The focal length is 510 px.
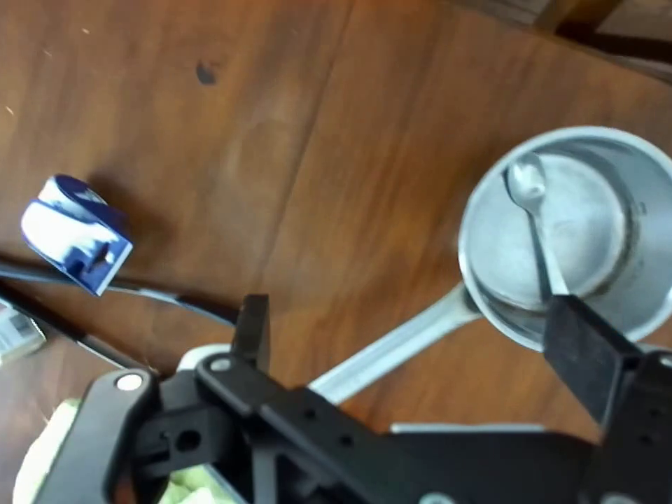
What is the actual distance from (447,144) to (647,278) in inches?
7.03

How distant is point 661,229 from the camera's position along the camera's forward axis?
380 millimetres

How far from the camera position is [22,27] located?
1.386ft

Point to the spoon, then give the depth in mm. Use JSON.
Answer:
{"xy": [540, 227], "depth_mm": 423}

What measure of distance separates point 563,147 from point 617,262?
11.3 cm

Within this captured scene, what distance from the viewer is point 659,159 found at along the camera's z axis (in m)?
0.34

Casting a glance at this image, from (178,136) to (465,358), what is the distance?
31.0 centimetres

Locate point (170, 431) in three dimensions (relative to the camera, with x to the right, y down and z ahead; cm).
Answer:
(-3.6, 3.9, 11.0)

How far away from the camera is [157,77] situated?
1.394ft

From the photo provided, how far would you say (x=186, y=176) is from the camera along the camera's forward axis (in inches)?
17.24

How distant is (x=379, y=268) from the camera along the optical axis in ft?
1.45

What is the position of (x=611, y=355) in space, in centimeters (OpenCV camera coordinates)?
(6.8, 2.6, 13.0)

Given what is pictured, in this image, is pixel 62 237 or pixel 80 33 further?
pixel 80 33

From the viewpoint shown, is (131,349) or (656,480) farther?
(131,349)

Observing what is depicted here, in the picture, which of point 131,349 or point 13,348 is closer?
point 13,348

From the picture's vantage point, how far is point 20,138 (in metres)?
0.44

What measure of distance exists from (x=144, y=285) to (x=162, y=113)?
0.15m

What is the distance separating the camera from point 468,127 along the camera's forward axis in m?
0.42
